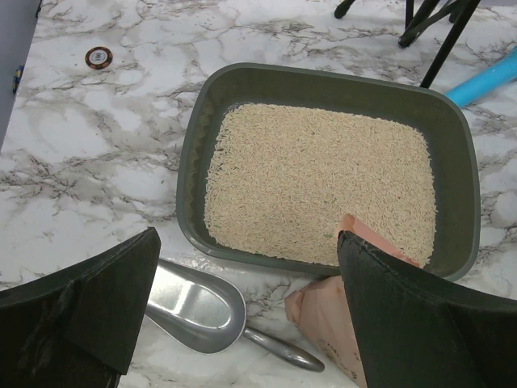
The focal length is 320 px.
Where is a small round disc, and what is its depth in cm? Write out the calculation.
Pixel: (99, 56)
Edge pixels: (90, 66), (107, 48)
Size in pixels = √((107 − 90)² + (66 − 48)²) = 25 px
Real size ≈ 3.9 cm
Depth = focal length × real size / size in pixels = 320 × 3.9 / 25 = 49.9 cm
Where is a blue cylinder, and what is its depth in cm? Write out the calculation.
Pixel: (502, 73)
Edge pixels: (482, 72), (493, 89)
Size in pixels = √((493 − 482)² + (89 − 72)²) = 20 px
Real size ≈ 3.0 cm
Depth = focal length × real size / size in pixels = 320 × 3.0 / 20 = 48.0 cm
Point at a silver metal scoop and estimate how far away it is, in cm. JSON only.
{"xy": [192, 303], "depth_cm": 38.1}
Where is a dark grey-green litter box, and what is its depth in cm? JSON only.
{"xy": [237, 84], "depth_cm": 43.2}
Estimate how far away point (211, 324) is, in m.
0.376
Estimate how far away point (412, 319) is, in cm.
7.7
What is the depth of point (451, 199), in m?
0.410
